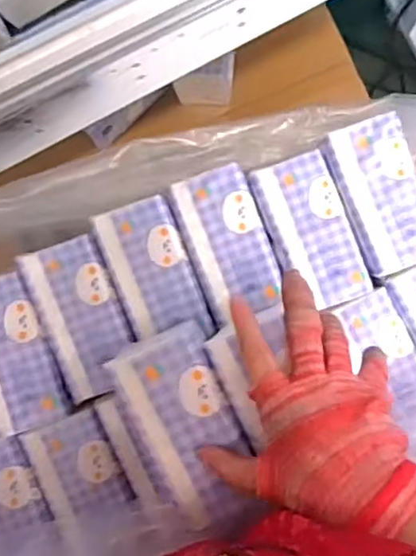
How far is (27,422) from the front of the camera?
0.460m

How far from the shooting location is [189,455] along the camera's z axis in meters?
0.366

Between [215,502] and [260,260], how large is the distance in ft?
0.596

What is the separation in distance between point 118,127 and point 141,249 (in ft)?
0.955

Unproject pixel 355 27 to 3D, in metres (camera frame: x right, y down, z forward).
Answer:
(0.312, -0.525, 1.201)

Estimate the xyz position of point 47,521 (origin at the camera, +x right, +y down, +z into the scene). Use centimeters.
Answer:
(-12.3, 18.8, 45.7)

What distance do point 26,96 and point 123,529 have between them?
31.6 centimetres

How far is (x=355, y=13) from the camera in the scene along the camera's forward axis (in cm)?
119.0

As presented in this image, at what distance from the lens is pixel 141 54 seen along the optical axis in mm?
381

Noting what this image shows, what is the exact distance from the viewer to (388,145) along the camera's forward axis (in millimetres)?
440

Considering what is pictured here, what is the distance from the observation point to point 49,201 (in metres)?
0.501

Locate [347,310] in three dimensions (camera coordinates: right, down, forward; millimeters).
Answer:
(110, 25, 447)

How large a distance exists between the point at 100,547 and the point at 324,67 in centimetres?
59.0

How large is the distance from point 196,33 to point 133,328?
0.727 ft

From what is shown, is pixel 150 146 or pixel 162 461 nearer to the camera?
pixel 162 461

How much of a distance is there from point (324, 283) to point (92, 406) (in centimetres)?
20.4

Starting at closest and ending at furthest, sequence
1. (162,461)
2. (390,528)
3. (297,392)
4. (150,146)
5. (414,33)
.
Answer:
1. (390,528)
2. (297,392)
3. (162,461)
4. (150,146)
5. (414,33)

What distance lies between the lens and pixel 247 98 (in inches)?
28.88

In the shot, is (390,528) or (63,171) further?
(63,171)

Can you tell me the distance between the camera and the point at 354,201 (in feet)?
1.470

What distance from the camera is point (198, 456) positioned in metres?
0.366

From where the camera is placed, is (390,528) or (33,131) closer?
(390,528)

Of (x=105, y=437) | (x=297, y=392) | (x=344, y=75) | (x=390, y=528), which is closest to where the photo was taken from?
(x=390, y=528)
